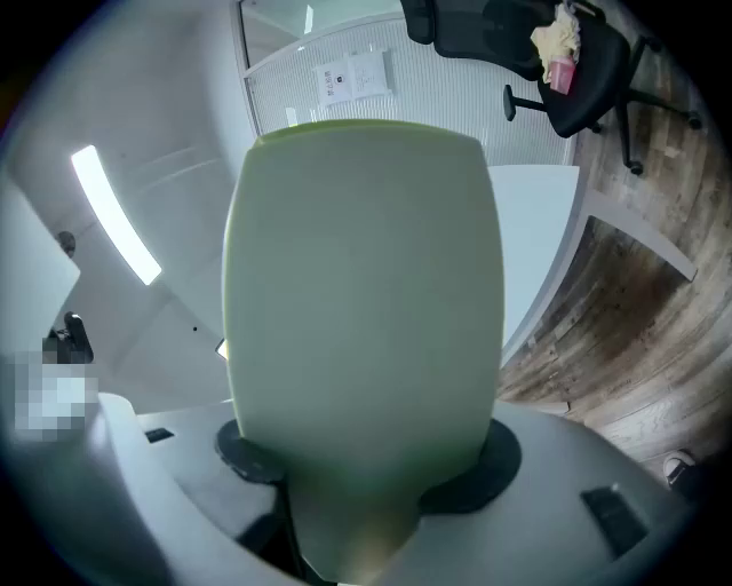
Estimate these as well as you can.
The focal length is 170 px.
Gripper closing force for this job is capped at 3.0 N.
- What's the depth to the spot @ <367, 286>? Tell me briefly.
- Its depth is about 6.7 cm.
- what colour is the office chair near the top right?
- The office chair is black.
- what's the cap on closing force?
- 3.0 N
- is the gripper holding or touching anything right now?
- It looks like it has a large pale green panel-like object with rounded corners right in front of it, but I can't tell for sure whether that's being held or is part of the gripper.
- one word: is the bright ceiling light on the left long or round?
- Long
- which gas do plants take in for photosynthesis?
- Carbon dioxide
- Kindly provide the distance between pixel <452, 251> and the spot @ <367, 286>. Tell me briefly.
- About 3.9 cm, straight-line.
